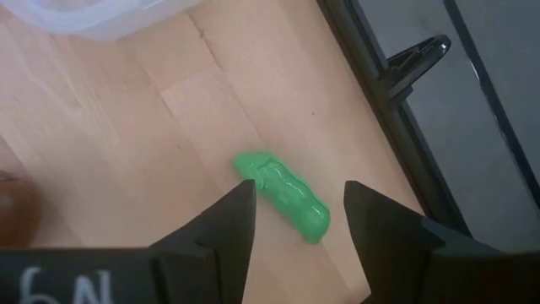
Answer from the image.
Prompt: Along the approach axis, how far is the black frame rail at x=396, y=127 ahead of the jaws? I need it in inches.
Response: Roughly 4.9in.

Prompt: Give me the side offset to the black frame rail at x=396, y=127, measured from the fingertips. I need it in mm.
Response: For the black frame rail at x=396, y=127: 95mm right.

